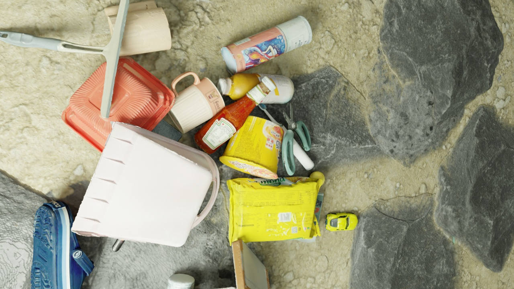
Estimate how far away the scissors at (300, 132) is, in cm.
87.4
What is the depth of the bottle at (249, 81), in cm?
84.3
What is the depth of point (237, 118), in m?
0.755
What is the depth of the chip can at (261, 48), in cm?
86.4
